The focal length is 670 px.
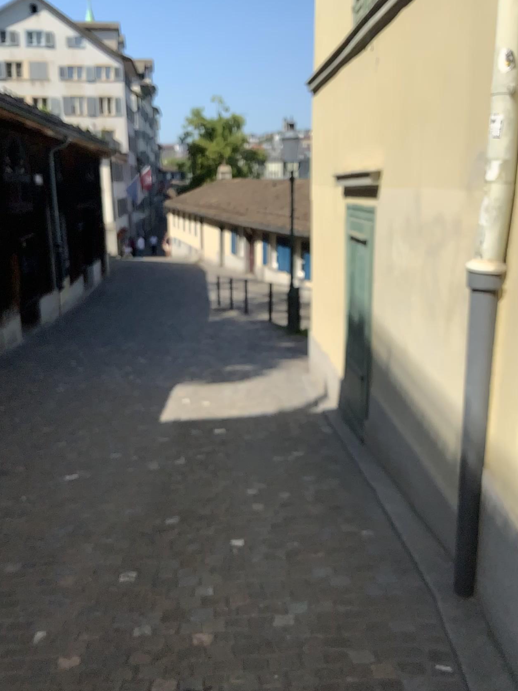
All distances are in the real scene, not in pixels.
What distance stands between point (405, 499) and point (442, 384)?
3.09ft

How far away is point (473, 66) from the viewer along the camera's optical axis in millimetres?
2870

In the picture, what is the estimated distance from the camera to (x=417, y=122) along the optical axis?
3779mm

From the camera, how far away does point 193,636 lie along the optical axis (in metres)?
2.66

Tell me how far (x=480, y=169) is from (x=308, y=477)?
102 inches

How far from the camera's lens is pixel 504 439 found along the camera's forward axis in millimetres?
2425

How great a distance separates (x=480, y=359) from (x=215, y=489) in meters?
2.36

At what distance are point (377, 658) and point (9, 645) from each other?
1.46m

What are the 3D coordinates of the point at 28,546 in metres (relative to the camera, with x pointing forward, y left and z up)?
(3.73, 1.28, -1.12)

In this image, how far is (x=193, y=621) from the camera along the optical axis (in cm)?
278

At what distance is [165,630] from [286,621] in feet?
1.63

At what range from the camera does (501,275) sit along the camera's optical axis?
8.34 feet

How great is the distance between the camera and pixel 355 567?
3.21 meters

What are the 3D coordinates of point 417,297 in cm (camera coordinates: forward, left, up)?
(374, -89, 27)

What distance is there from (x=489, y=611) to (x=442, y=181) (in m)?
1.95

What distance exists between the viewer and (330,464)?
4972 mm

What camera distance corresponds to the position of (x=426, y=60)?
361cm

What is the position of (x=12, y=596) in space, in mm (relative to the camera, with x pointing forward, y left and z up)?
(3143, 1154, -1175)

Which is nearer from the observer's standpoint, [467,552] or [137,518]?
[467,552]
